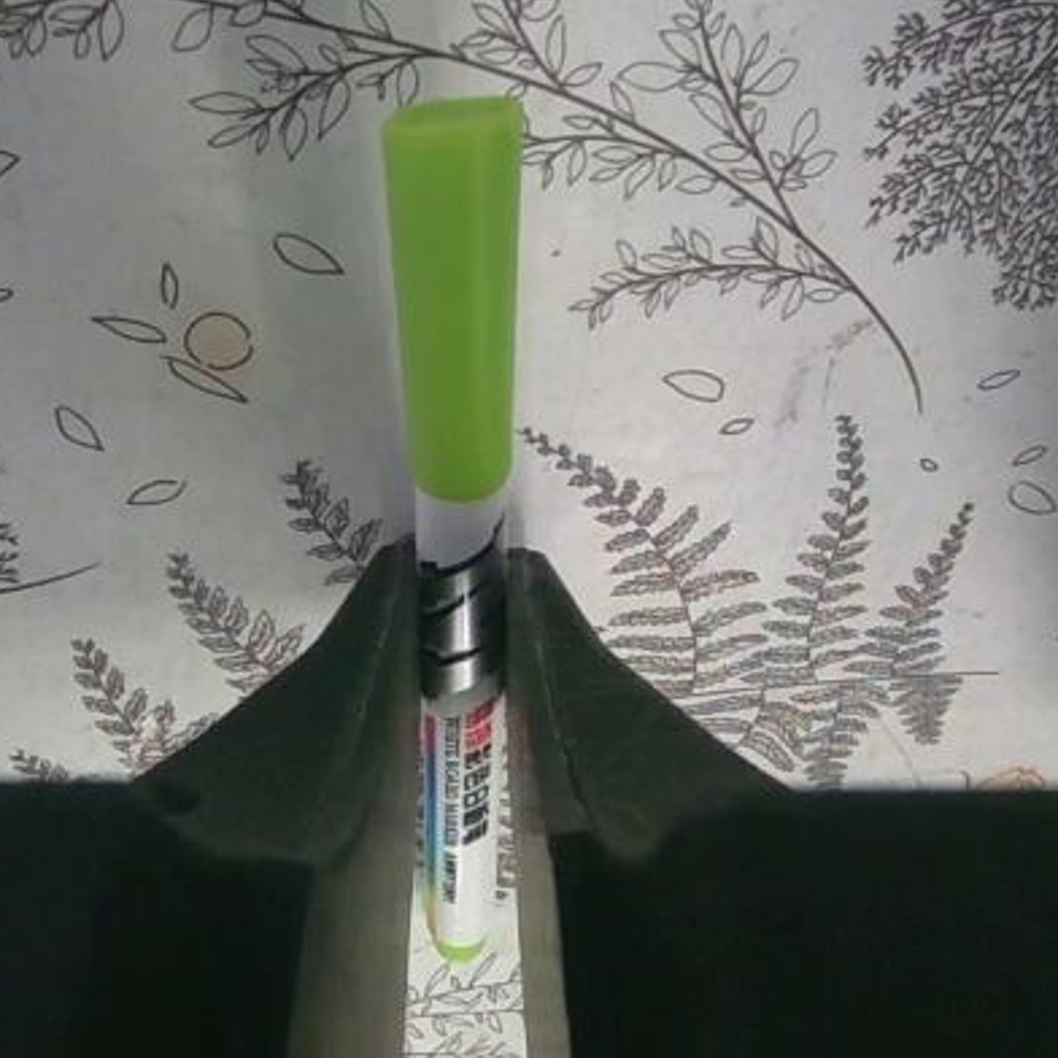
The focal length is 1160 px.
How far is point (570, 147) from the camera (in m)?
0.127
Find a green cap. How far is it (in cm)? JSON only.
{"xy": [452, 138], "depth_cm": 10.4}
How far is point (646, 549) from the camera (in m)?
0.158
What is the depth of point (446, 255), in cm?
11.1
